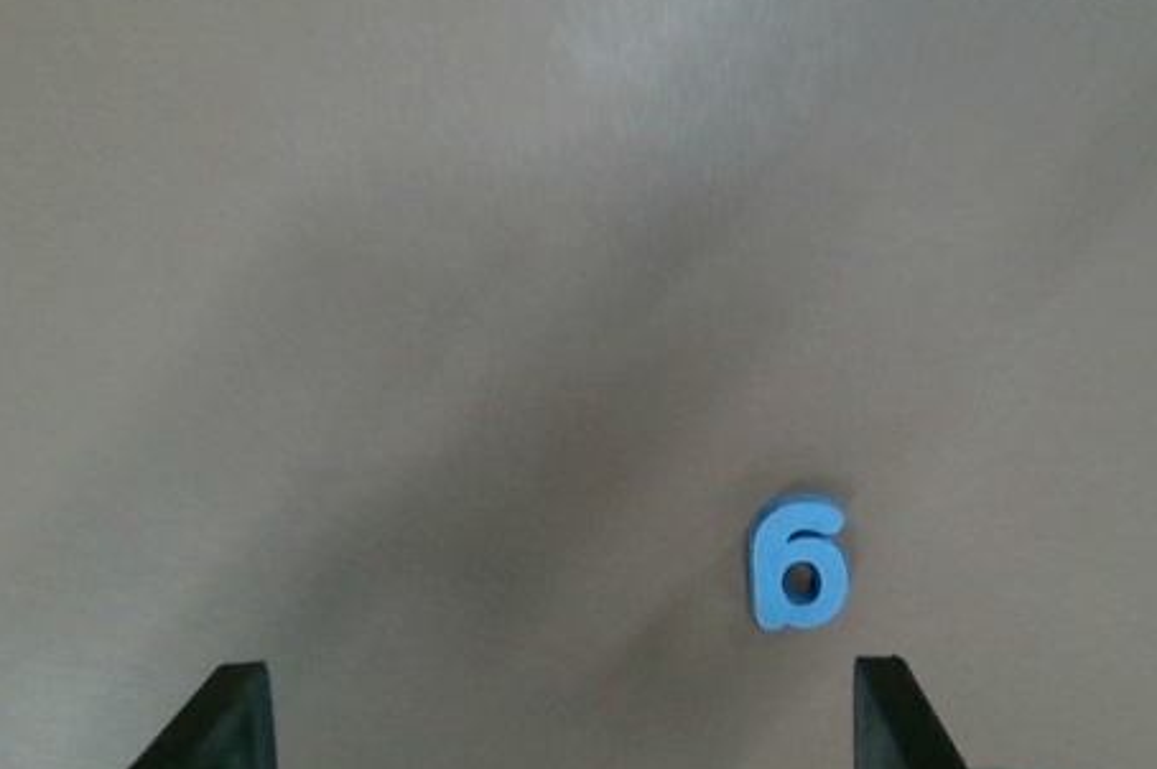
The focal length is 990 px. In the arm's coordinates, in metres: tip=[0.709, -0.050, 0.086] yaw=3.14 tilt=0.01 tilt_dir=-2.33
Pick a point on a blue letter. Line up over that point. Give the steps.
Blue letter: pixel (793, 530)
Spot straight below the gripper: (587, 503)
Gap right in the picture ≈ 0.053 m
Gap up in the picture ≈ -0.008 m
Picture right, in the arm's axes = (cos(yaw), sin(yaw)) = (cos(3.14), sin(3.14)) = (-1.000, 0.002)
Picture up, in the arm's axes = (-sin(yaw), cos(yaw)) = (-0.002, -1.000)
Move = gap right * picture right + gap up * picture up = 0.053 * (-1.000, 0.002) + (-0.008) * (-0.002, -1.000) = (-0.053, 0.008) m
New position = tip + move = (0.709, -0.050) + (-0.053, 0.008) = (0.656, -0.042) m
Distance to move = sqrt((-0.053)^2 + 0.008^2) = 0.054 m
Already lined up (within 0.02 m)? 0.054 >= 0.02, so no
